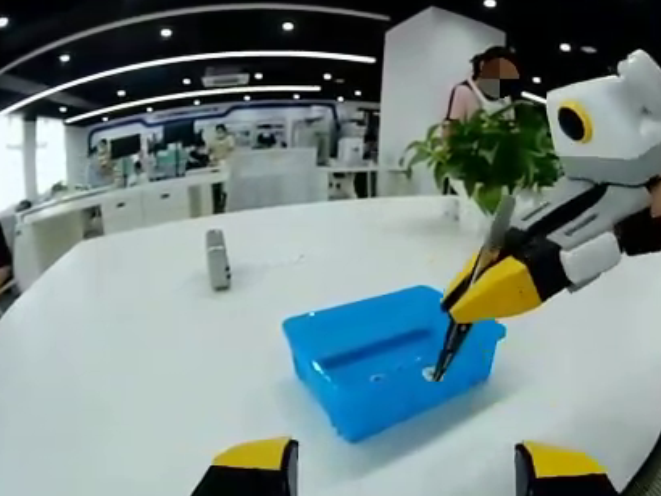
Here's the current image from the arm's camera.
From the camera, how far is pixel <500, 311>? ~15.8 cm
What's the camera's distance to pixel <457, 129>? ~71.8 cm
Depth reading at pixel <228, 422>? ~24.7 cm
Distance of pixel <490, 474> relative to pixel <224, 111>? ~559.0 cm
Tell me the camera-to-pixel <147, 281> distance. ~56.2 cm
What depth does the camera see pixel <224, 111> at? ~492.4 cm
